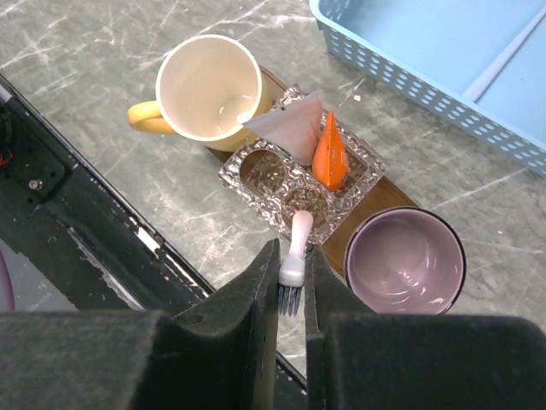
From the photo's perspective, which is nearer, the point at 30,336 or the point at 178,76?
the point at 30,336

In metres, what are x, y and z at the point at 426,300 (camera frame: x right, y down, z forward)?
(0.124, 0.076, 0.286)

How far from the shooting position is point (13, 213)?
450 mm

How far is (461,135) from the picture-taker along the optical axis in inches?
14.38

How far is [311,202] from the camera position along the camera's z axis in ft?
0.948

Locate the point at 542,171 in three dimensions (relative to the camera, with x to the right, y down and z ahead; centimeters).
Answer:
(26.0, -3.3, 33.2)

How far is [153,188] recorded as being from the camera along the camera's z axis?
1.397 ft

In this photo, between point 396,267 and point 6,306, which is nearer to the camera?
point 396,267

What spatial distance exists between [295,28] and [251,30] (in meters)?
0.049

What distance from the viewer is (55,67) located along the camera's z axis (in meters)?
0.451

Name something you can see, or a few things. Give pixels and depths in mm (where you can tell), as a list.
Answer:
- dark brown oblong tray (373,205)
- thin white toothbrush (299,235): 143 mm
- clear square holder (268,171)

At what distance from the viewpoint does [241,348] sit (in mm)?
65

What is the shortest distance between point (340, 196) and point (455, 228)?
16.1 cm

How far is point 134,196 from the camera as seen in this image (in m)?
0.430

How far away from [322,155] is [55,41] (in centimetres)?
39.0

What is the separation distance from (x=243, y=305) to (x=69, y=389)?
0.054 meters

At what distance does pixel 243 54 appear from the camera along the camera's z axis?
281mm

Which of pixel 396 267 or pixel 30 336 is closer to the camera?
pixel 30 336
